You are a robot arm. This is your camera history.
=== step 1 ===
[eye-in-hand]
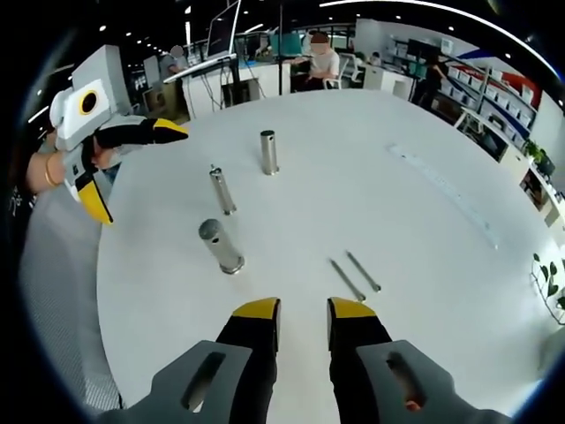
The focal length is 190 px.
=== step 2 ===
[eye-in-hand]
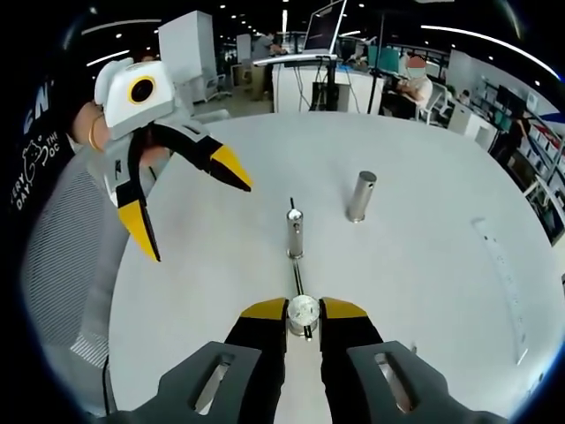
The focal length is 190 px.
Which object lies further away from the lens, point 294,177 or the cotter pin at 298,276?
Point 294,177
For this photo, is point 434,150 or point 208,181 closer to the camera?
Point 208,181
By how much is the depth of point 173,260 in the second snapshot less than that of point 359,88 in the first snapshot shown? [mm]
2656 mm
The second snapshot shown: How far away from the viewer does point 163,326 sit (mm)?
About 135 mm
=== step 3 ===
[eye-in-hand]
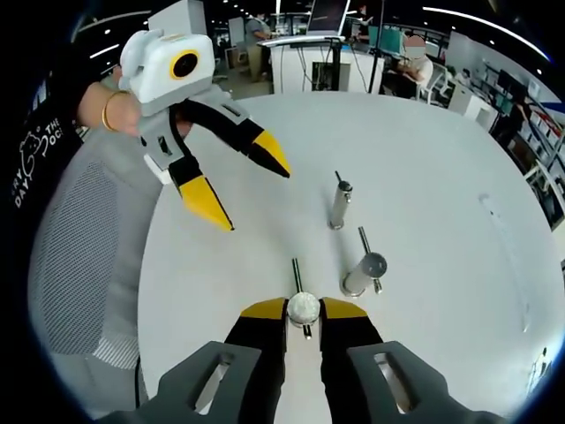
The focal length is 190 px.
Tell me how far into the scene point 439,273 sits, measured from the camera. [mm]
About 165 mm
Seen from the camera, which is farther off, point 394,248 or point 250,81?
Point 250,81
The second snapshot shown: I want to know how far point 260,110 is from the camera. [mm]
About 2571 mm
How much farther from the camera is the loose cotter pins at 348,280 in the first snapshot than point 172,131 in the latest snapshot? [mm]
49 mm
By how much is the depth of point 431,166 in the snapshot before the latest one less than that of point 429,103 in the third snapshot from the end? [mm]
2360 mm
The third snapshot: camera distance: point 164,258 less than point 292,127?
Yep
